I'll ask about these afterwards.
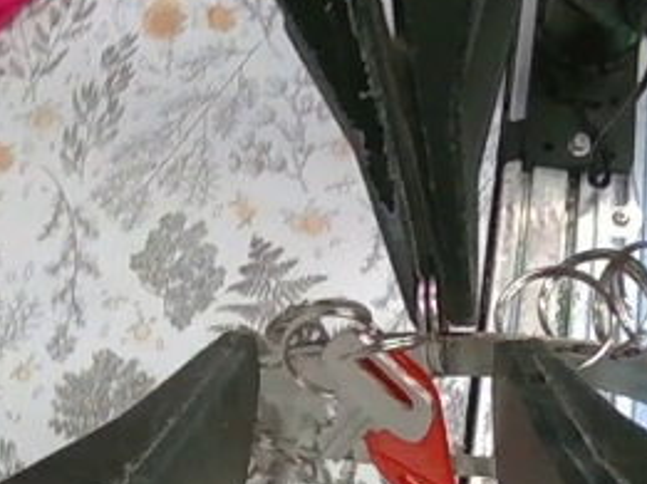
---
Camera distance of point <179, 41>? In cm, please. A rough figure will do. ~66cm.
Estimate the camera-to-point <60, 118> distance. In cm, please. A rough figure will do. ~64cm.
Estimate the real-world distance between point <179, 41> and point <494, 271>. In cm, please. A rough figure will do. ~26cm.
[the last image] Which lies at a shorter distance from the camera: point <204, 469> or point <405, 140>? Point <204, 469>.
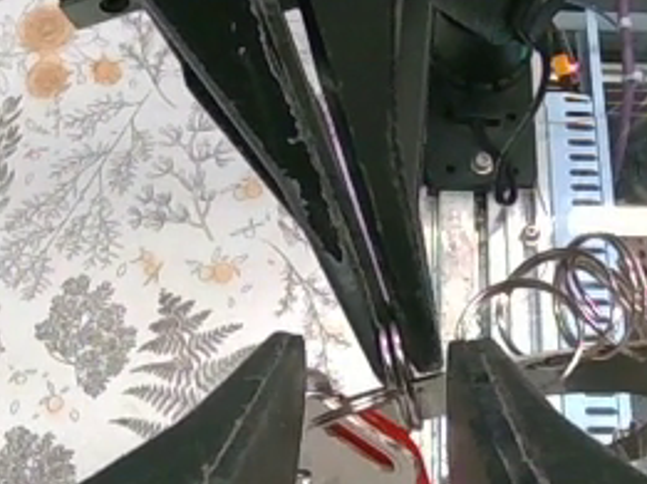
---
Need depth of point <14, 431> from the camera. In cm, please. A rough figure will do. ~56cm.
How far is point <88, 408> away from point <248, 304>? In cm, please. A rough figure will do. ~11cm.
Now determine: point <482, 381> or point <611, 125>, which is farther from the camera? Point <611, 125>.
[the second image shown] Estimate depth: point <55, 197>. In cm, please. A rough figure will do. ~62cm.
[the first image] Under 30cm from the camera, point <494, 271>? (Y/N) N.
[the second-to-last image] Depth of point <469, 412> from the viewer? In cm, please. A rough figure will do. ~55cm.
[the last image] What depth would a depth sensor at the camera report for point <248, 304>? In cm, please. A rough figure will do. ~58cm.
